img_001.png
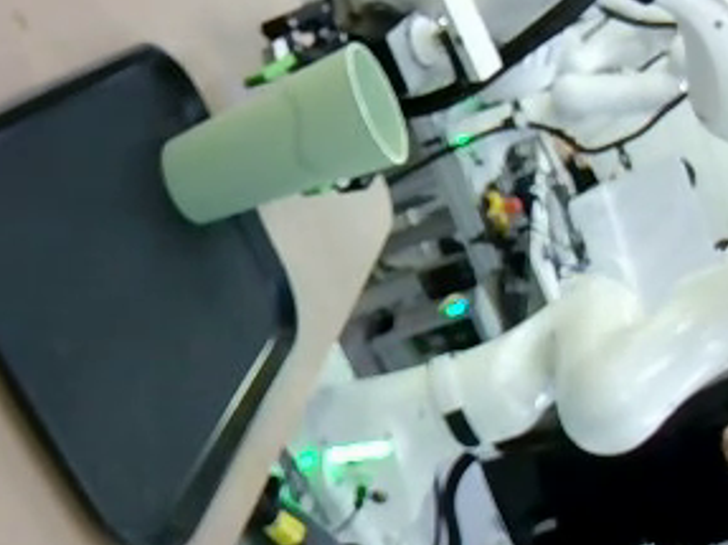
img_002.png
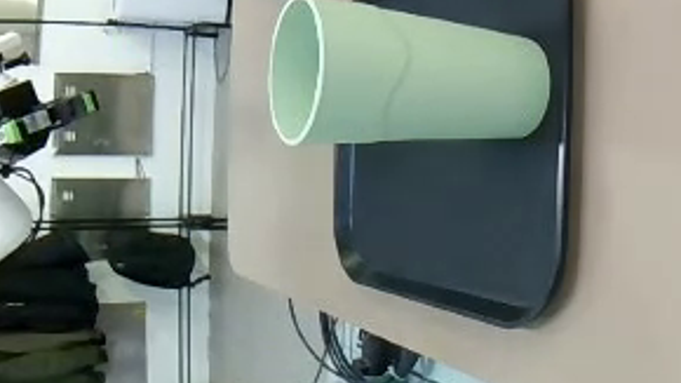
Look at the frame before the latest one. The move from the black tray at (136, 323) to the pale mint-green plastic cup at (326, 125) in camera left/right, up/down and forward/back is 0.12 m right, 0.13 m up and 0.03 m forward.
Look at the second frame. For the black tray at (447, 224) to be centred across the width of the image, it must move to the left.
